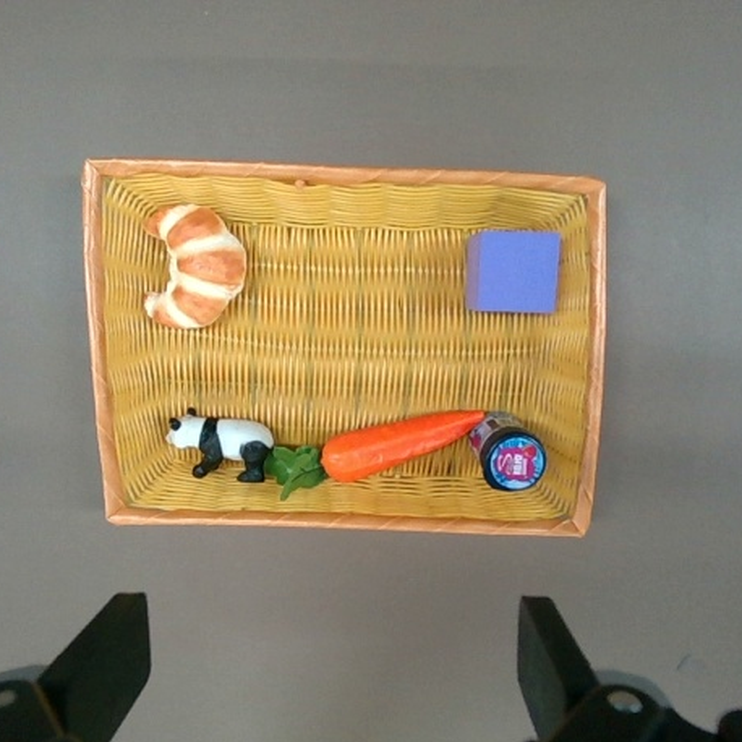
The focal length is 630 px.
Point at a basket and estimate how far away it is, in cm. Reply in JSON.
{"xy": [347, 332], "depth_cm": 54.5}
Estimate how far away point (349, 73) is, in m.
0.520
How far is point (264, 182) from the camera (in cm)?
47.7
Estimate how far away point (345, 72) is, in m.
0.520
